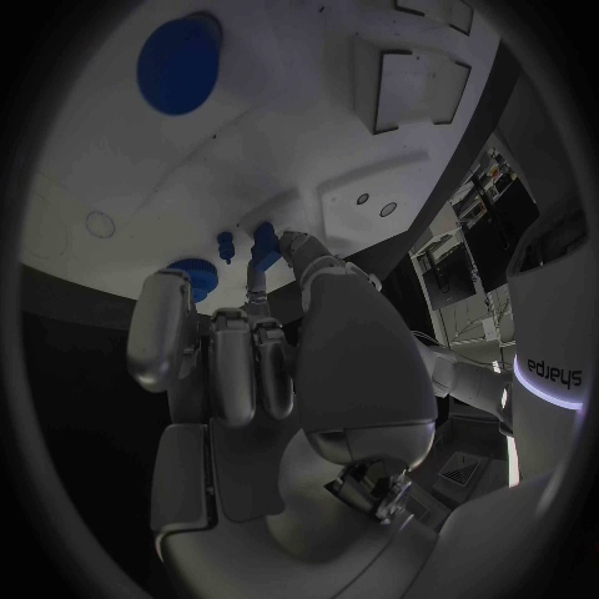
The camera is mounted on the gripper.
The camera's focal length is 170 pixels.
- Is point x=293, y=221 more distant from the camera than 6.2 cm?
- yes
- Nearer to camera: point x=219, y=281, or point x=194, y=275?
- Going with point x=194, y=275.
- What distance separates point x=353, y=227 from the camera (centimeters)?
- Maybe 18.9 cm.
- What's the z-distance of point x=370, y=242 from the camera (centimeters)?
- Looks like 23.7 cm.
- Determine whether point x=433, y=253 is positioned farther from the camera than point x=342, y=217.
- yes
- dist point x=370, y=242 to point x=433, y=253 (centimeters)?
- About 131.9 cm apart.
